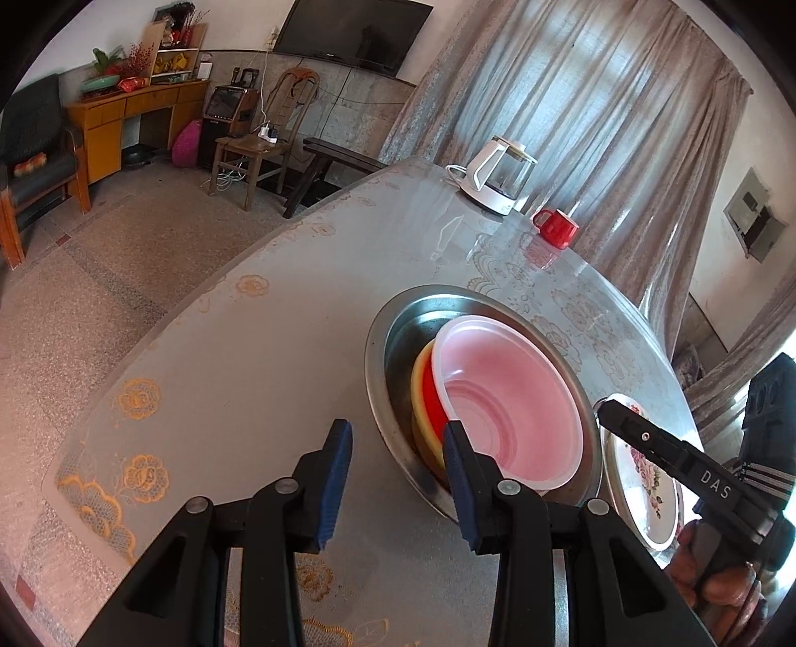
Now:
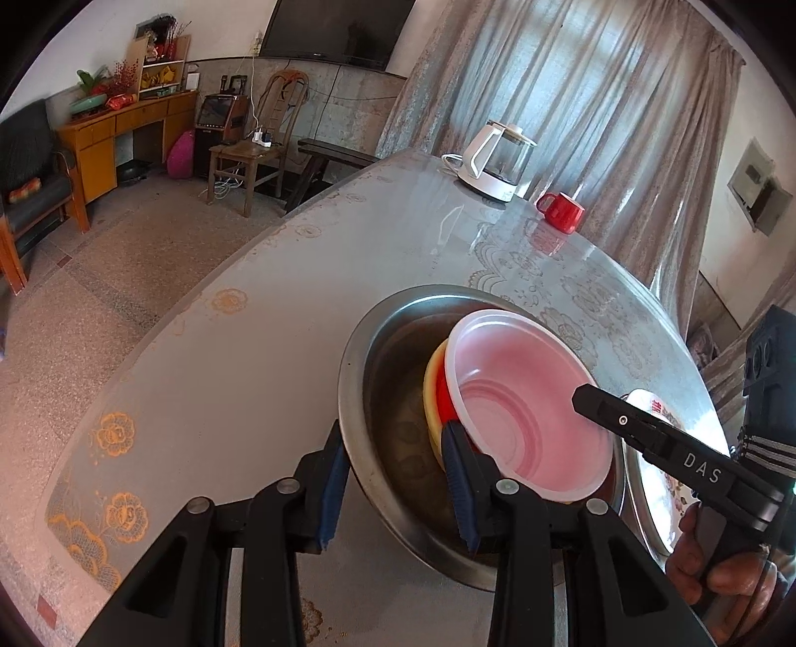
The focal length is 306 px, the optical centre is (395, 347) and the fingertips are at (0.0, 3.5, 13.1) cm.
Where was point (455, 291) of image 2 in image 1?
[459, 292]
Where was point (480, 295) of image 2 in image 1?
[480, 297]
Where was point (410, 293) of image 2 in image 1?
[421, 289]
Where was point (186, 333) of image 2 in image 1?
[211, 311]
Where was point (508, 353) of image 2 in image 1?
[488, 357]
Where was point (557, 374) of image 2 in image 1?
[534, 379]
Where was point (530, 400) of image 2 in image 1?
[505, 401]
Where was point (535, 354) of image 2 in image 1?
[514, 360]
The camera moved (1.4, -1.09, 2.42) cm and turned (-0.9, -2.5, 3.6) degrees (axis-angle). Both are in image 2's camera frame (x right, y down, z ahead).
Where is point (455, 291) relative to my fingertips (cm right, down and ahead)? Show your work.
In image 1: (459, 292)
Lens distortion: small
With the camera's turn undone = (459, 292) rotated by (0.9, 2.5, -3.6) degrees = (469, 282)
Disparity in x = 469 - 455 = 14 px
Pixels from centre = 469 - 395 = 74 px
Depth = (focal length * move right - pixels from centre * move ahead) / disparity = (306 * 1.4 - 74 * 2.42) / 14 = (428.4 - 179.08) / 14 = 249.32 / 14 = 17.8 cm
Right of the camera = (x - centre x) * depth / focal length = (455 - 395) * 17.8 / 306 = 3.5 cm
Down from the camera = (y - centre y) * depth / focal length = (291 - 347) * 17.8 / 306 = -3.3 cm
Offset = (right, down, depth) - fingertips = (3.5, -3.3, 17.8) - (0.0, 3.5, 13.1) = (3.5, -6.8, 4.7) cm
If I closed now, would that point be between the fingertips? no
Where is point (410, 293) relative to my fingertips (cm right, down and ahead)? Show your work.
In image 1: (421, 289)
Lens distortion: small
With the camera's turn undone = (421, 289) rotated by (0.9, 2.5, -3.6) degrees = (431, 282)
Disparity in x = 431 - 410 = 21 px
Pixels from centre = 431 - 395 = 36 px
Depth = (focal length * move right - pixels from centre * move ahead) / disparity = (306 * 1.4 - 36 * 2.42) / 21 = (428.4 - 87.12) / 21 = 341.28 / 21 = 16.3 cm
Right of the camera = (x - centre x) * depth / focal length = (410 - 395) * 16.3 / 306 = 0.8 cm
Down from the camera = (y - centre y) * depth / focal length = (293 - 347) * 16.3 / 306 = -2.9 cm
Offset = (right, down, depth) - fingertips = (0.8, -2.9, 16.3) - (0.0, 3.5, 13.1) = (0.8, -6.4, 3.2) cm
If I closed now, would that point be between the fingertips? no
